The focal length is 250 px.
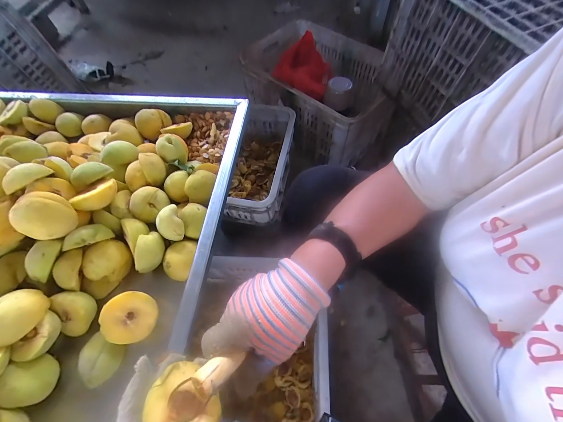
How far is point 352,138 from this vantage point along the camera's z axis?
2.467 feet

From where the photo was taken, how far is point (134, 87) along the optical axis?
1.38 meters

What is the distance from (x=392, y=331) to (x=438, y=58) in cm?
66.8

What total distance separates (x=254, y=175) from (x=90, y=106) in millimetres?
410

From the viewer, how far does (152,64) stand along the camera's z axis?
134.8 centimetres

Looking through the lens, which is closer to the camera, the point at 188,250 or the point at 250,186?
the point at 188,250

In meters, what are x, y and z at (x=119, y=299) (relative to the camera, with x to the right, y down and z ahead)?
(-0.214, 0.117, 0.327)

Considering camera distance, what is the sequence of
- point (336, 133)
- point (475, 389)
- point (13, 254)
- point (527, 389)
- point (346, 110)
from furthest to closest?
1. point (346, 110)
2. point (336, 133)
3. point (13, 254)
4. point (475, 389)
5. point (527, 389)

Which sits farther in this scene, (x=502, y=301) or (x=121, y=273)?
(x=121, y=273)

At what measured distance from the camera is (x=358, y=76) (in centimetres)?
82.7

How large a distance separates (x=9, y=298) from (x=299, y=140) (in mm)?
762

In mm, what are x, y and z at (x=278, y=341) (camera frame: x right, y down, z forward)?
(-2, 115, 217)

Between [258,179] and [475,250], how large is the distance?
0.57 meters

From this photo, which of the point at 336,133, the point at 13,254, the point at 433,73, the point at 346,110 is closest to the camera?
the point at 13,254

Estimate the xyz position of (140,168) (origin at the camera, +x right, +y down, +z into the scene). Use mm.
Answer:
(-231, -69, 405)

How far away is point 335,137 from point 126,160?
54.8 centimetres

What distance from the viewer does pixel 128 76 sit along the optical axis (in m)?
1.43

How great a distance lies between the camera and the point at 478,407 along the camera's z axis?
10.17 inches

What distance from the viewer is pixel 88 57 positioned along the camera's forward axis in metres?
1.42

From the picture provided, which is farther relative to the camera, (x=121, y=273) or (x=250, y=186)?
(x=250, y=186)

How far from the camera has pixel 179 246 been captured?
1.238 feet

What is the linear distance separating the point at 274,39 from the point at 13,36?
769mm

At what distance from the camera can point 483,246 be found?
0.729 ft
